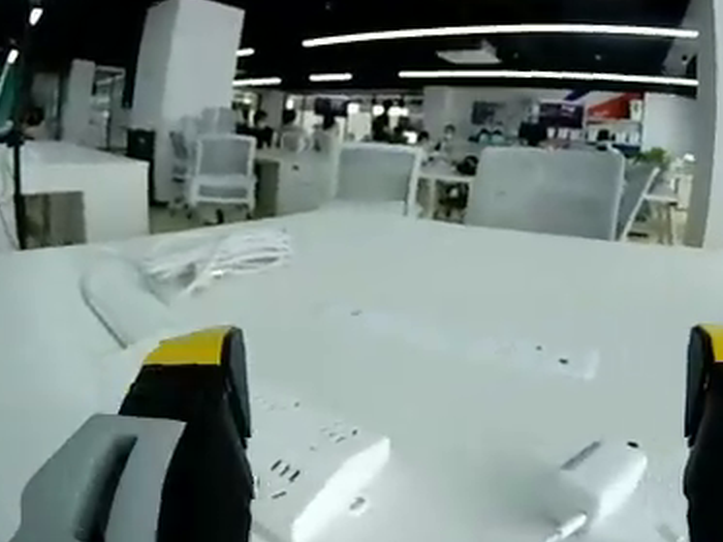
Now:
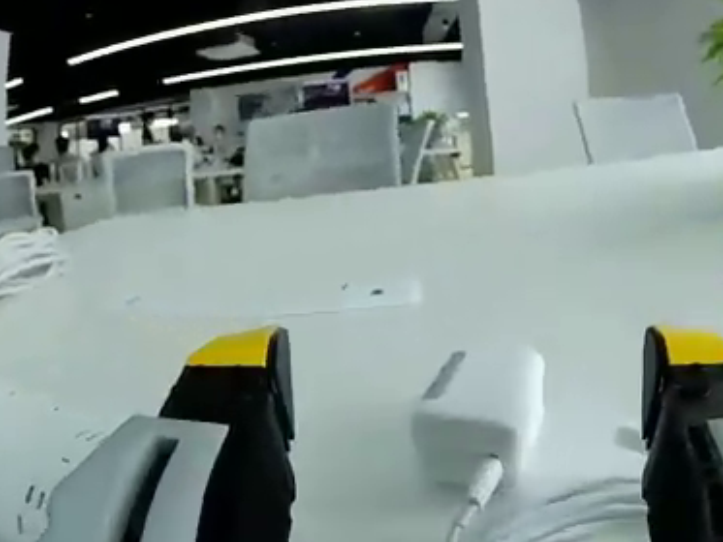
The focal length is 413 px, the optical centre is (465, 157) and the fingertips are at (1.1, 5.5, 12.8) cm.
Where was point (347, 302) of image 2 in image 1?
[536, 364]
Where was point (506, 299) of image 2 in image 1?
[658, 394]
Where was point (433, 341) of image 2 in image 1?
[587, 420]
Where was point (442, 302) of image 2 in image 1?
[611, 384]
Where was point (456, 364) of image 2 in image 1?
[592, 450]
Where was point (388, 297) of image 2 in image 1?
[571, 368]
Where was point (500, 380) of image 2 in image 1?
[611, 469]
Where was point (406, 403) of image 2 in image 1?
[548, 466]
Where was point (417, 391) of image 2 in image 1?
[559, 461]
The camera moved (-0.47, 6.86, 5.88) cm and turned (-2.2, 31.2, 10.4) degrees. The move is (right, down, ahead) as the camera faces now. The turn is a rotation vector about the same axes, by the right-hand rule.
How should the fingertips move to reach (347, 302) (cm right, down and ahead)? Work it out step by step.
Match in image 1: (536, 364)
Lens distortion: too large to triangulate
Estimated depth ≈ 28.7 cm
Right of the camera ≈ -8.9 cm
Down from the camera ≈ 10.9 cm
Offset = (right, down, depth) − fingertips = (-8.9, 10.9, 28.7) − (1.1, 5.5, 12.8) = (-10.0, 5.4, 15.9) cm
Is that point where the fingertips would close? no
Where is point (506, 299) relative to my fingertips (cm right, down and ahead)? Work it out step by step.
Match in image 1: (658, 394)
Lens distortion: too large to triangulate
Estimated depth ≈ 28.3 cm
Right of the camera ≈ 2.9 cm
Down from the camera ≈ 10.2 cm
Offset = (right, down, depth) − fingertips = (2.9, 10.2, 28.3) − (1.1, 5.5, 12.8) = (1.8, 4.7, 15.5) cm
Is that point where the fingertips would close? no
